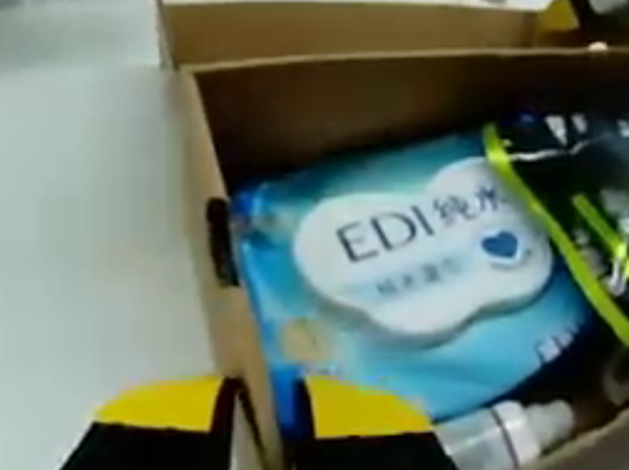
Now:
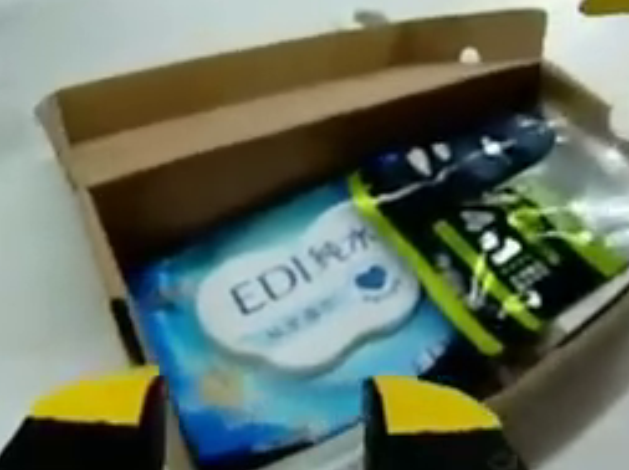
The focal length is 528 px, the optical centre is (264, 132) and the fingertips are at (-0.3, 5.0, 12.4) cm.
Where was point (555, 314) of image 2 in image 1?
out of view
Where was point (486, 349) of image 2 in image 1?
[628, 341]
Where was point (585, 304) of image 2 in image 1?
out of view
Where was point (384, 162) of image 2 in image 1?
[520, 121]
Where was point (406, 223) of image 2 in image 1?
[543, 189]
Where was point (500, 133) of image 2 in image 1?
out of view
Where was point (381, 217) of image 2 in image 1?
[516, 178]
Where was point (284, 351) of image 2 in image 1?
[394, 312]
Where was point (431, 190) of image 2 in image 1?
[568, 160]
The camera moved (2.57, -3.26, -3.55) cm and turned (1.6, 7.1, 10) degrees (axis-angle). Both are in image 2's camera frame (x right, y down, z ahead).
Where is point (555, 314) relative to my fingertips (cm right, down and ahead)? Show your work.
Same point in image 1: out of view, so can't triangulate
Estimated depth ≈ 19.0 cm
Right of the camera ≈ 12.3 cm
Down from the camera ≈ 7.7 cm
From the fingertips = (right, down, depth) - fingertips = (12.3, 7.7, 19.0) - (-0.3, 5.0, 12.4) = (12.6, 2.7, 6.6) cm
Between the fingers? no
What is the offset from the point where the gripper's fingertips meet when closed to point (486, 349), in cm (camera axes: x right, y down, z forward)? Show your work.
Same point in image 1: (628, 341)
Lens distortion: too large to triangulate
Estimated depth ≈ 18.0 cm
Right of the camera ≈ 8.6 cm
Down from the camera ≈ 8.4 cm
From the fingertips = (right, down, depth) - fingertips = (8.6, 8.4, 18.0) - (-0.3, 5.0, 12.4) = (8.9, 3.4, 5.6) cm
Between the fingers? no
